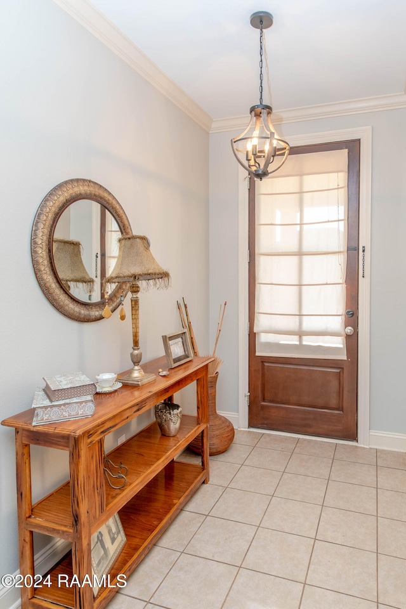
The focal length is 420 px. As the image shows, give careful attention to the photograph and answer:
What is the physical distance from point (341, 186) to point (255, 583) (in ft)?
9.01

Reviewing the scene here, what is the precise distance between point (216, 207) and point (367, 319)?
1.60 metres

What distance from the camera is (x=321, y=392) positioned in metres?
3.50

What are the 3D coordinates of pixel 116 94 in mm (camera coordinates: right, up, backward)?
(-488, 1185, -2375)

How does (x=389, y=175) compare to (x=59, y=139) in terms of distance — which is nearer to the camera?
(x=59, y=139)

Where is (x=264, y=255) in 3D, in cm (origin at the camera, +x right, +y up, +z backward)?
(52, 42, -358)

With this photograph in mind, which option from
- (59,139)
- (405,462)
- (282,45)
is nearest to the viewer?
(59,139)

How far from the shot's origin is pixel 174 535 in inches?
86.7

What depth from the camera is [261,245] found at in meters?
3.60

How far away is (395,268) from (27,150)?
2675mm

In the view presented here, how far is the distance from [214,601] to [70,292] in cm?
149

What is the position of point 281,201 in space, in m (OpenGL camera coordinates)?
(0.65, 0.86, -3.50)

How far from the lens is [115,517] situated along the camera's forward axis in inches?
78.3

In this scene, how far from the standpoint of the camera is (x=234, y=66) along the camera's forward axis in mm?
2701

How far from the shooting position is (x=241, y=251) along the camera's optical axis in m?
3.67

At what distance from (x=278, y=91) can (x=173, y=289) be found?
1649 mm

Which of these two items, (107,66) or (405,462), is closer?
(107,66)

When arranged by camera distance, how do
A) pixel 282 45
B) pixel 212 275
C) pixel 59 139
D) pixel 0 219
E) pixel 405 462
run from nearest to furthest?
pixel 0 219 → pixel 59 139 → pixel 282 45 → pixel 405 462 → pixel 212 275

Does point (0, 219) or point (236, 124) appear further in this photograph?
point (236, 124)

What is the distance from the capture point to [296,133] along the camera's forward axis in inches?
137

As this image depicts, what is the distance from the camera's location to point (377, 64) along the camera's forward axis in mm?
2709

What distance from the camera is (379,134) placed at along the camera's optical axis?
128 inches

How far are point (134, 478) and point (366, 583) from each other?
3.69 ft
